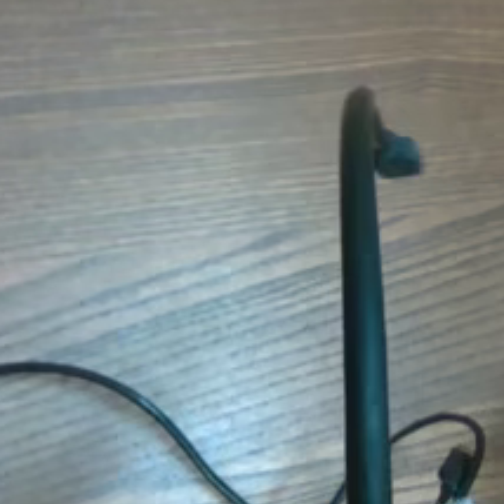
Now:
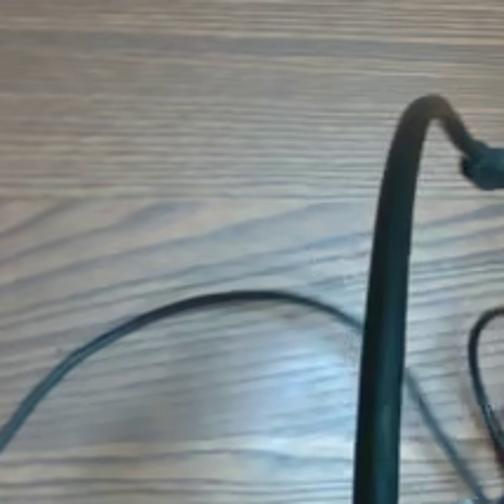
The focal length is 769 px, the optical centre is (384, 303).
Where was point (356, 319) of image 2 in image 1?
[138, 370]
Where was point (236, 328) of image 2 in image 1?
[8, 401]
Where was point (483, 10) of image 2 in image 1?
[230, 46]
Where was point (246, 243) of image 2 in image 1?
[7, 311]
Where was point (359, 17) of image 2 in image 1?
[101, 66]
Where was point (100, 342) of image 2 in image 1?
out of view
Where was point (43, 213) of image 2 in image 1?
out of view
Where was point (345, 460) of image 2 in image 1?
out of view
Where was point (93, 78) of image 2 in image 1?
out of view
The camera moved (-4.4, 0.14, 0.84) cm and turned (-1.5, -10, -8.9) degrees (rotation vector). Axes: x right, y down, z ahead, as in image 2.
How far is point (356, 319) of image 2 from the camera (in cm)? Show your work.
In image 1: (138, 370)
Lens distortion: small
Without the rotation = (138, 370) rotated by (1.5, 10, 8.9) degrees = (274, 320)
Disparity in x = 274 - 356 = -82 px
Pixels from centre = 274 - 384 = -110 px
Depth = (focal length * move right - pixels from centre * move ahead) / disparity = (769 * (-4.4) - (-110) * 0.84) / (-82) = (-3383.6 - (-92.4)) / (-82) = -3291.2 / (-82) = 40.1 cm
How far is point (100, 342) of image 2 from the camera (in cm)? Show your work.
In image 1: out of view, so can't triangulate
Depth by eye ~ 36.3 cm
